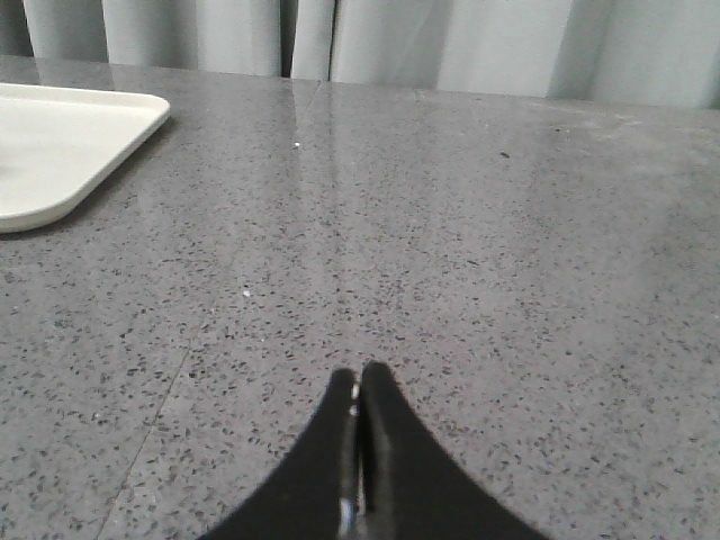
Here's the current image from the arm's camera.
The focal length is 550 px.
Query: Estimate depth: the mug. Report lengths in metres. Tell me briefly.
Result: The camera can't see the mug from here.
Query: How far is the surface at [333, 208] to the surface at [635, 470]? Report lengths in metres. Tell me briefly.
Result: It's about 0.207 m.
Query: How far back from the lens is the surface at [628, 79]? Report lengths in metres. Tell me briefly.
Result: I'd estimate 0.599 m.
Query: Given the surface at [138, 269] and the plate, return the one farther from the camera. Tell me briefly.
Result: It's the plate.
